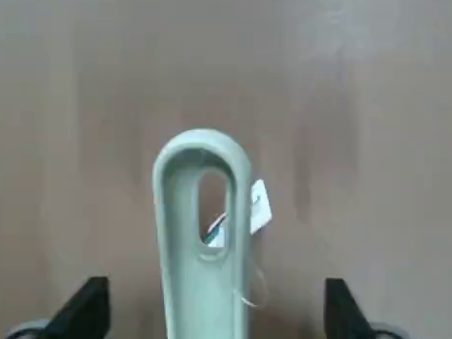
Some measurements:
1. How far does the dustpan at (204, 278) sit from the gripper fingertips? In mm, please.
about 7 mm
